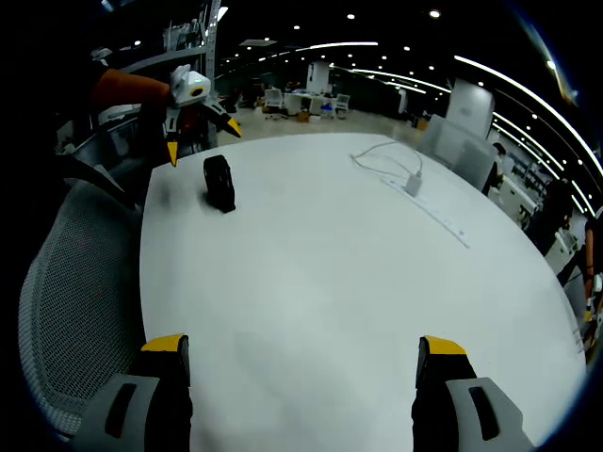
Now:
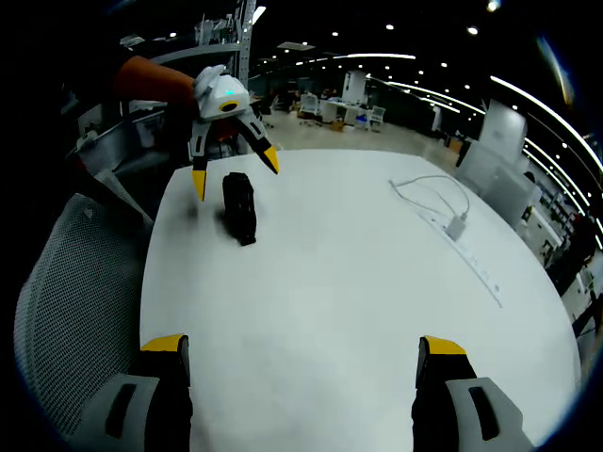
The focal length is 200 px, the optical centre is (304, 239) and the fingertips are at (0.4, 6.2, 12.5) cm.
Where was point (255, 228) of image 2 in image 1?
[234, 198]
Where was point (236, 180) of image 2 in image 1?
[215, 160]
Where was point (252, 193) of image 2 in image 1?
[229, 169]
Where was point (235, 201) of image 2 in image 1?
[216, 175]
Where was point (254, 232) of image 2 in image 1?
[233, 202]
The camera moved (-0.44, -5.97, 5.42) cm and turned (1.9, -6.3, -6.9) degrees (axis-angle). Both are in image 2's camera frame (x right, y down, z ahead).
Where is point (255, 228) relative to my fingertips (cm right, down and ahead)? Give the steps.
In image 1: (234, 198)
Lens distortion: too large to triangulate
Estimated depth: about 30.4 cm
Right of the camera: about -7.6 cm
Down from the camera: about -1.8 cm
From the fingertips = (right, down, depth) - fingertips = (-7.6, -1.8, 30.4) - (0.4, 6.2, 12.5) = (-8.0, -8.0, 17.9) cm
Between the fingers? no
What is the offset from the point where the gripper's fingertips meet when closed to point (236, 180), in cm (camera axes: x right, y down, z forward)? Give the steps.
In image 1: (215, 160)
Lens distortion: too large to triangulate
Estimated depth: about 28.3 cm
Right of the camera: about -10.3 cm
Down from the camera: about -9.1 cm
From the fingertips = (right, down, depth) - fingertips = (-10.3, -9.1, 28.3) - (0.4, 6.2, 12.5) = (-10.7, -15.3, 15.8) cm
Between the fingers? no
